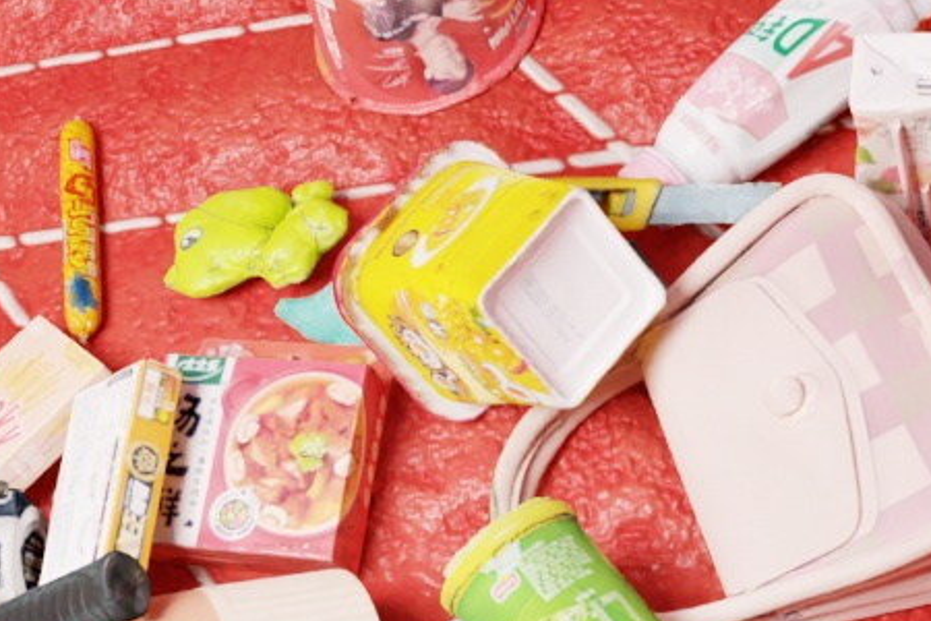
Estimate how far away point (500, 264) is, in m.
0.842
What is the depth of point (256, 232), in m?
1.023
